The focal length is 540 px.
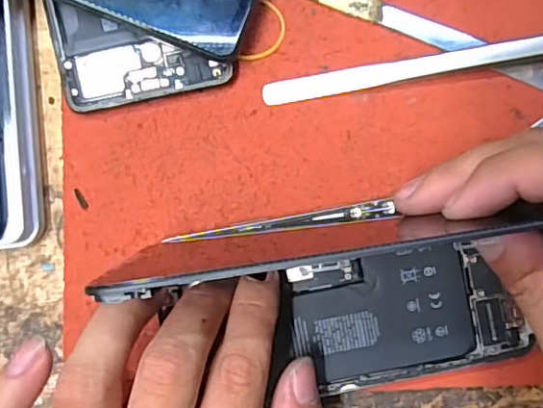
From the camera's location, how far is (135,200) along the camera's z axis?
0.246 m

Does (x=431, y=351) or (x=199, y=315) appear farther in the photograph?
(x=431, y=351)

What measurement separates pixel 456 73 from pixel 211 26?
107 mm

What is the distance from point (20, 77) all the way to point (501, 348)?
0.776ft

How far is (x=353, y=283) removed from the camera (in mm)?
231

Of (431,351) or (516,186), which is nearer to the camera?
(516,186)

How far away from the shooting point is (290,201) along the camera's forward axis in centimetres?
23.9

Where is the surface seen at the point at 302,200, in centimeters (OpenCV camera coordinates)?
(1.5, -0.2, 23.9)

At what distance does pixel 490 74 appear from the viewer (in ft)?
0.758

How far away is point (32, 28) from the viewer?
0.254 metres

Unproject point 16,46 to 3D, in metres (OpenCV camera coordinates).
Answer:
(-0.107, -0.068, 0.246)

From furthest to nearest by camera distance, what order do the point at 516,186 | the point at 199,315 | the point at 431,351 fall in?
the point at 431,351, the point at 199,315, the point at 516,186

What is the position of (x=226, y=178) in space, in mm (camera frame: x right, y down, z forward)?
(-18, -11, 243)

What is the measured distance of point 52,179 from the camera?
0.834ft

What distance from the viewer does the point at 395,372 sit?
230mm

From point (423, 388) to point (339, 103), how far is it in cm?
13.1

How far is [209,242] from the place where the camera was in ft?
0.805

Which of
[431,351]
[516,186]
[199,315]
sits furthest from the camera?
[431,351]

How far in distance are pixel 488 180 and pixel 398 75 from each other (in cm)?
8.8

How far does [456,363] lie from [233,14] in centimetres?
17.4

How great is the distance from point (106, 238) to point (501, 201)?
0.546 feet

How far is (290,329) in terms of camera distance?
0.759ft
